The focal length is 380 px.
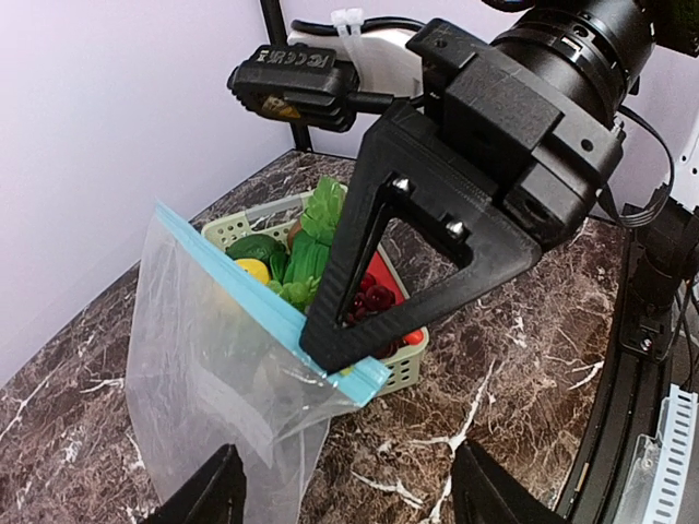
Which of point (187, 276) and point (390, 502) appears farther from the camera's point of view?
point (390, 502)

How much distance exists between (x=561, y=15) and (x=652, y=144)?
1.727ft

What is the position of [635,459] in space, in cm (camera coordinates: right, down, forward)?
(27.5, 18.2, 23.9)

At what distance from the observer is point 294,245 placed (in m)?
0.463

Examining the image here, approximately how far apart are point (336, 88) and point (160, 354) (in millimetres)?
209

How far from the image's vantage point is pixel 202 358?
0.190m

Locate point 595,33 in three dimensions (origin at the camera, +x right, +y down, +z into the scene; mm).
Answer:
(92, -83, 95)

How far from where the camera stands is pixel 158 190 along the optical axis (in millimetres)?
640

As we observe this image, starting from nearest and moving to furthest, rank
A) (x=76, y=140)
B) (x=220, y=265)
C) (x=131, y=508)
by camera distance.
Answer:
1. (x=220, y=265)
2. (x=131, y=508)
3. (x=76, y=140)

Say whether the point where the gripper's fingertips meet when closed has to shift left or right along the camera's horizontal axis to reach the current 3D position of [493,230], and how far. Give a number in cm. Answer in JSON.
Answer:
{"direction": "right", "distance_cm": 4.0}

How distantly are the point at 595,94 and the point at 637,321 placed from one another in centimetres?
37.3

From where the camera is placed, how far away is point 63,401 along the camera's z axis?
15.81 inches

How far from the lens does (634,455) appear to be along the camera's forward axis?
242 mm

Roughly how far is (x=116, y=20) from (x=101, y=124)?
187mm

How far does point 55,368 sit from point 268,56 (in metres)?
0.577

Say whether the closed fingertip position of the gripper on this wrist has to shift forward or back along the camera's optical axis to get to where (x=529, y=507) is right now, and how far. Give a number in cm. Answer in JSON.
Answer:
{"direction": "back", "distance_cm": 3.7}

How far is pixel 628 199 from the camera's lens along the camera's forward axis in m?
0.502

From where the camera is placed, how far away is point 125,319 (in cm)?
50.9

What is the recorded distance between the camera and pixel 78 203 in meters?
0.520

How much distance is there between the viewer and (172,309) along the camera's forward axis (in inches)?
8.73

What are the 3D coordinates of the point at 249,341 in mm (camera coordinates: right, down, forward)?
(-39, 33, 155)

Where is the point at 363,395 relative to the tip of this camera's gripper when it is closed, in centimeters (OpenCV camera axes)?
(0.5, -0.9, 3.1)

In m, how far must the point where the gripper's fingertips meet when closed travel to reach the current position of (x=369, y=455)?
0.255

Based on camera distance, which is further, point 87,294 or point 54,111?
point 87,294

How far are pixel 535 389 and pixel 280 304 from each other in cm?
30.6

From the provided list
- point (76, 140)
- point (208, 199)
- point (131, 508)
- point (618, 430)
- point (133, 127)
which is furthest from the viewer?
point (208, 199)

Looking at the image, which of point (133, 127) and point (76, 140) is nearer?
point (76, 140)
